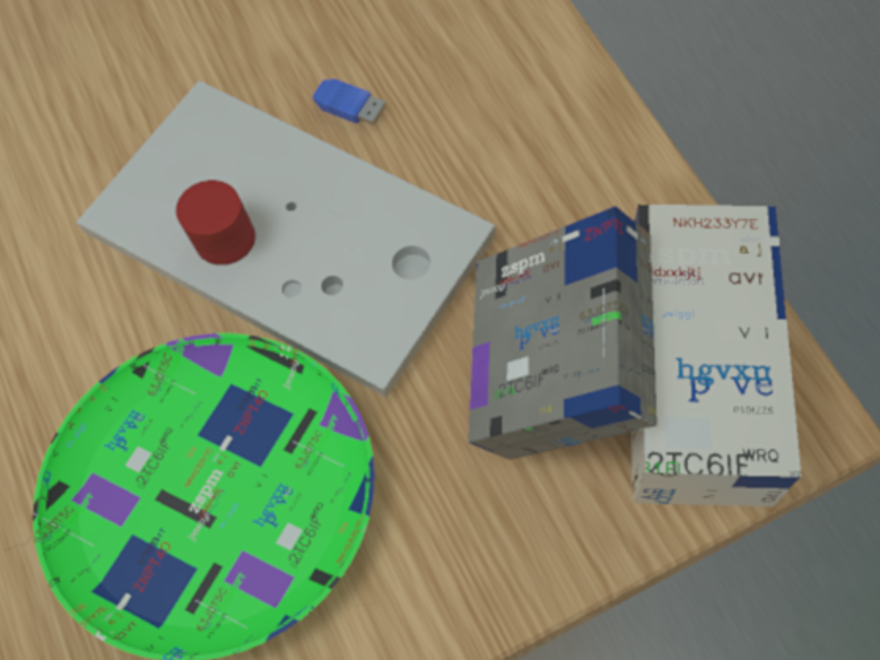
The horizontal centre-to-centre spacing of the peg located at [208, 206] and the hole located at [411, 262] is 9 cm.
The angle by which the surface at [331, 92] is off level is 3°.
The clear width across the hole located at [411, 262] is 2 cm.
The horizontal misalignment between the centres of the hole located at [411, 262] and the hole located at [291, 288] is 6 cm.
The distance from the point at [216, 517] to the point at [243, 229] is 13 cm.
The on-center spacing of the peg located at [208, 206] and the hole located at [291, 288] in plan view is 4 cm.
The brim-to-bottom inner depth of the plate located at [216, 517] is 1 cm.
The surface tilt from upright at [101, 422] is 59°.
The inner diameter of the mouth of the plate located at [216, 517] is 14 cm.
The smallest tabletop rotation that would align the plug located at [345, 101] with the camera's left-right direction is 27°.
